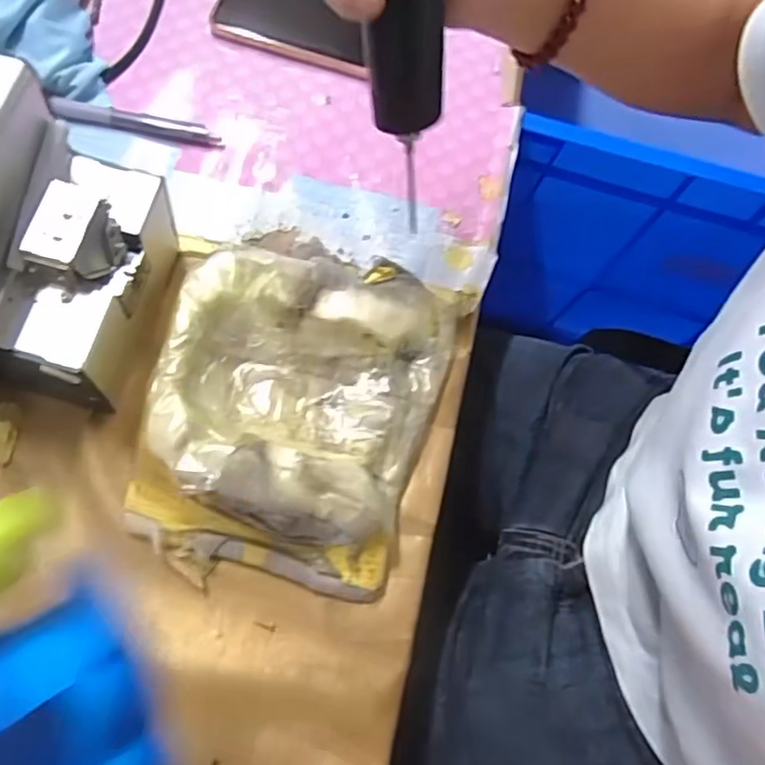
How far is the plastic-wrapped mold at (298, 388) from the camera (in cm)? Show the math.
Endpoints: (380, 258), (290, 542)
Real size: about 17.7 cm
Apparent size = sqrt((380 - 290)^2 + (542 - 258)^2) = 298 px
Focal length: about 630 px
Depth = focal length * real size / apparent size = 630 * 17.7 / 298 = 37.4 cm
